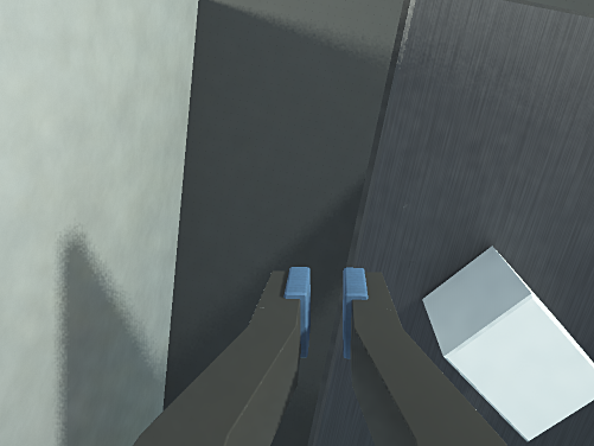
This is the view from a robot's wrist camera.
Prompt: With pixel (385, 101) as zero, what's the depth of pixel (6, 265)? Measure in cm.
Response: 17.3 cm

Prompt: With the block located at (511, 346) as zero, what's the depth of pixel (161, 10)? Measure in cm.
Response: 45.0 cm

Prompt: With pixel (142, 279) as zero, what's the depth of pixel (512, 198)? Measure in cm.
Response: -54.7 cm

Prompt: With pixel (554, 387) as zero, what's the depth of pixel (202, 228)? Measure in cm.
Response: 74.1 cm

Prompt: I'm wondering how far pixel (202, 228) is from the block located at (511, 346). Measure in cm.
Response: 79.8 cm

